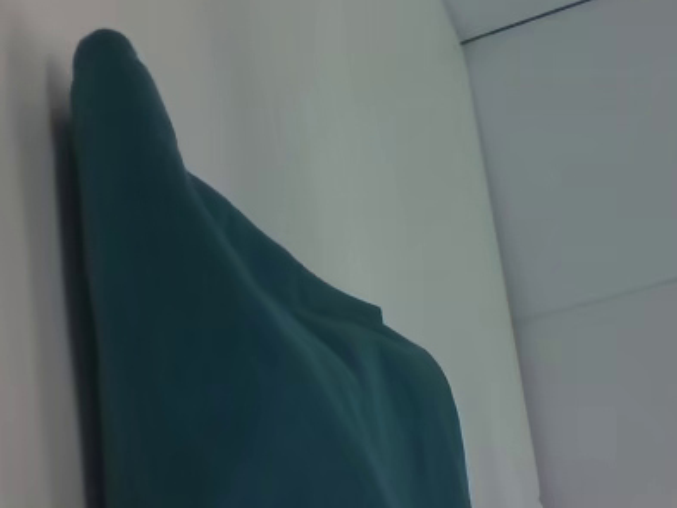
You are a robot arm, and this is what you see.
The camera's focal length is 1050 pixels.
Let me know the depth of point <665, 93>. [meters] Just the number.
1.079
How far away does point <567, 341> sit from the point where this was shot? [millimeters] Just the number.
1005
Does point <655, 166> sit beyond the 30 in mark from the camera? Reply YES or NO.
YES.
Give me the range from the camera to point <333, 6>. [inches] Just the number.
26.8
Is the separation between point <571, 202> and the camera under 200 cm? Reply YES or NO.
YES.
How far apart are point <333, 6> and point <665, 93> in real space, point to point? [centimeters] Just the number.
52.6
